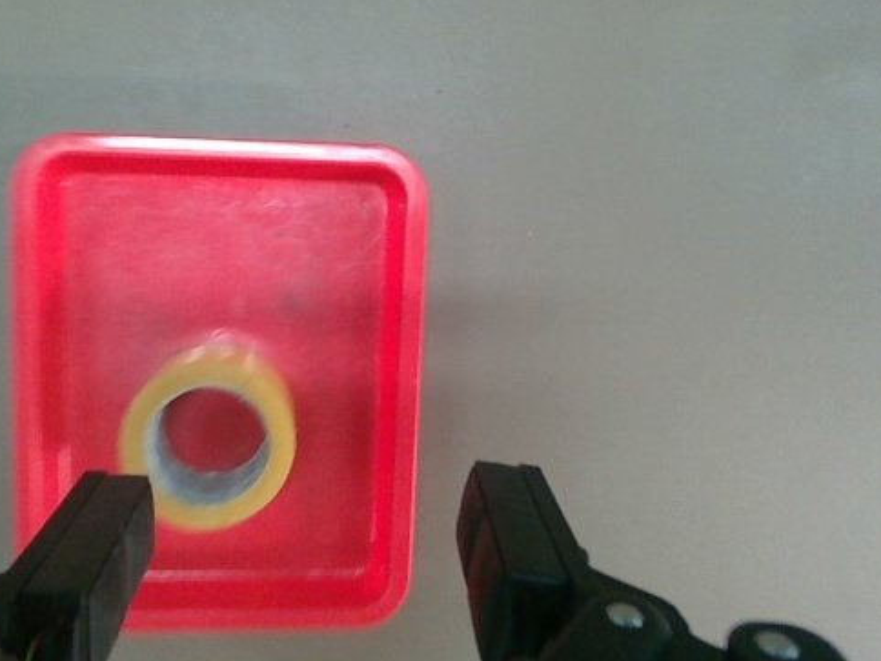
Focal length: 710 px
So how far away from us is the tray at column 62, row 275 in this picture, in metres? 0.472
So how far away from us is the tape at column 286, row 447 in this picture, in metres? 0.463
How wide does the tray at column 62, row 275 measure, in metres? 0.266
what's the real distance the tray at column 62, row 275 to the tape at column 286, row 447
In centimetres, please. 18.9
